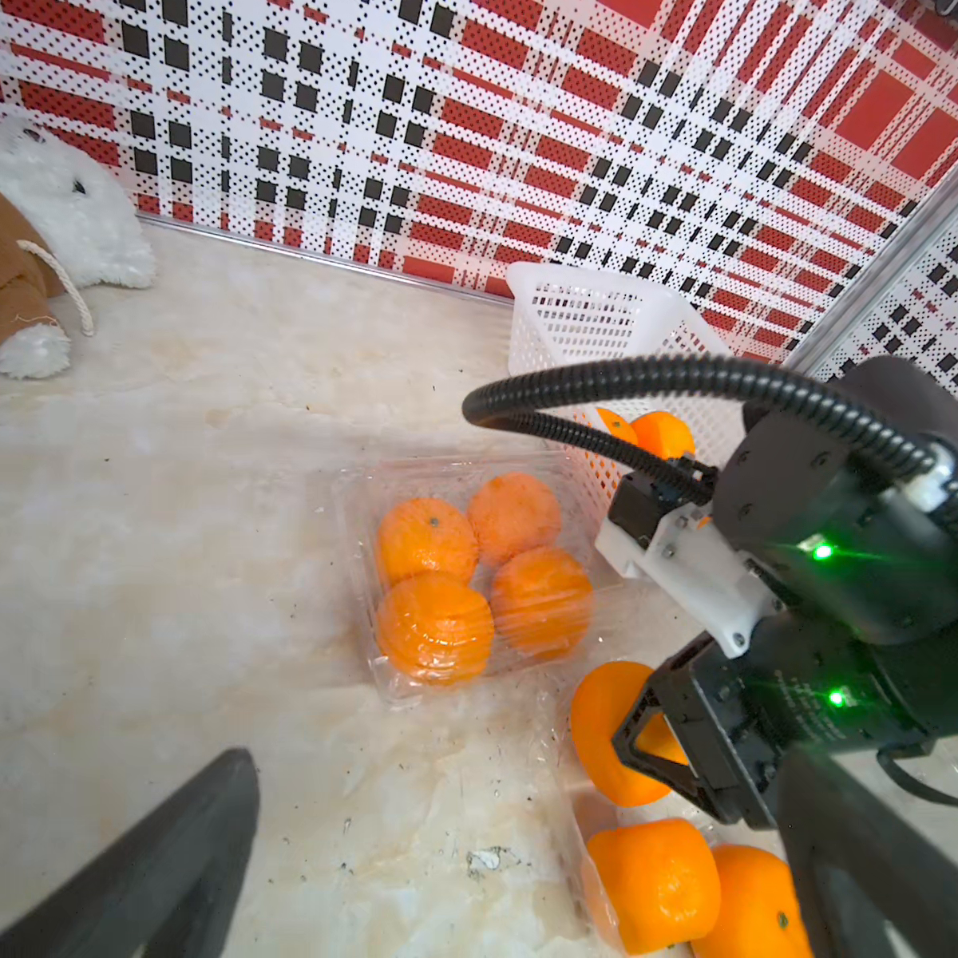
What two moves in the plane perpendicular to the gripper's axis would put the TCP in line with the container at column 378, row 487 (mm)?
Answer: 113 mm left and 121 mm down.
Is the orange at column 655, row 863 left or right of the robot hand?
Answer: Right.
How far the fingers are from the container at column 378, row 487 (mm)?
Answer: 367 mm.
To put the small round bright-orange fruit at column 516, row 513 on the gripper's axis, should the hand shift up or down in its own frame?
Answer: Down.
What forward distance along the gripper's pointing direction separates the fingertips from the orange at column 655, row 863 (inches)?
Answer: 4.1 in.
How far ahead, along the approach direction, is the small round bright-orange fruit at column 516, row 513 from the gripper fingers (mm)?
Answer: 280 mm.
